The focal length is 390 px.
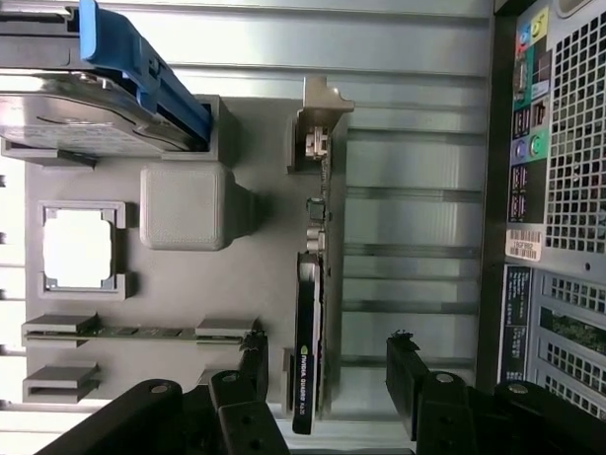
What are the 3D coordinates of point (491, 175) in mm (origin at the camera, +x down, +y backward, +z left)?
(-34, -250, -122)

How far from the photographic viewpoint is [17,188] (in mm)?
272

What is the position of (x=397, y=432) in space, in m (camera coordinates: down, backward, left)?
(0.147, -0.275, -0.068)

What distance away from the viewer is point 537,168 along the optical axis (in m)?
0.222

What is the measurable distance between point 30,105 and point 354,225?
193mm

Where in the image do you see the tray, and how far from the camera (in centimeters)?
(263, 153), 26.4 centimeters

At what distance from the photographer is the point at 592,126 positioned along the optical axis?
0.181 meters

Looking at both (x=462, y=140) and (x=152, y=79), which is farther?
(x=462, y=140)

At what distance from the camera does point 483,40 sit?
10.33 inches

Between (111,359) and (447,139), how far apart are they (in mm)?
277

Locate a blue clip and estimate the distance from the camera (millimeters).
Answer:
(140,64), 125 millimeters

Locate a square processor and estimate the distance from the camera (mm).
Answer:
[81, 248], 249 mm

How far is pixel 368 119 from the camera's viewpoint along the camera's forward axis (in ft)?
0.875

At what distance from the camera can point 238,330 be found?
0.799 ft

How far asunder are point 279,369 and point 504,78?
0.244 meters

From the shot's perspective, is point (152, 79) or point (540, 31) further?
point (540, 31)

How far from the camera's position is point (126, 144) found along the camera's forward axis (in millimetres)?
209

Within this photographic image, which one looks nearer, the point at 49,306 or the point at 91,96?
the point at 91,96

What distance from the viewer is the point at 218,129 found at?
0.224 metres

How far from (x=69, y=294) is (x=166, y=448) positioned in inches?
7.95

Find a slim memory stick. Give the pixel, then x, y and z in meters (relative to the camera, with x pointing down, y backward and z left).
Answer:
(140,332), at (0.069, -0.253, 0.106)
